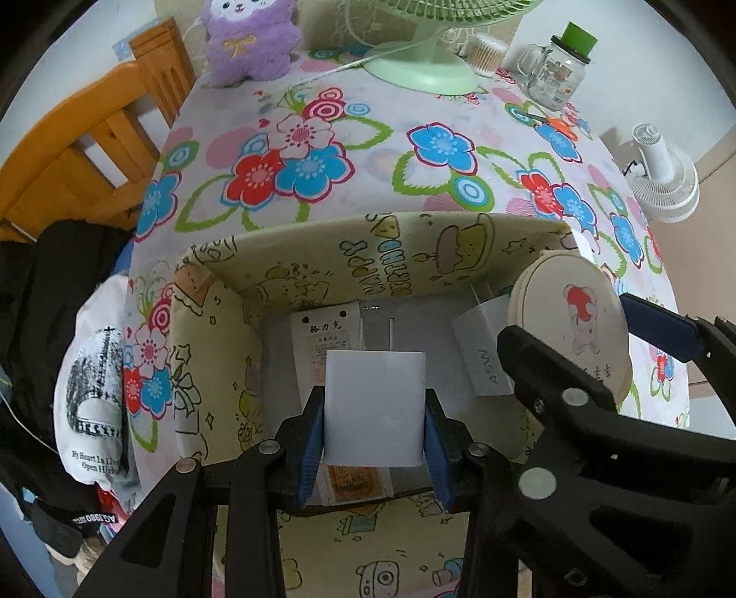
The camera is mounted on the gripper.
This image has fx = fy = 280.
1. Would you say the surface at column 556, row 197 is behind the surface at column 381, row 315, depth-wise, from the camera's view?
Yes.
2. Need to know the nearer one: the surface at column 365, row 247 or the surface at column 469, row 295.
The surface at column 365, row 247.
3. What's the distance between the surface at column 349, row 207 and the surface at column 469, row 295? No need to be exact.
120 mm.
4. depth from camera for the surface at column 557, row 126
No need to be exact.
299 mm.
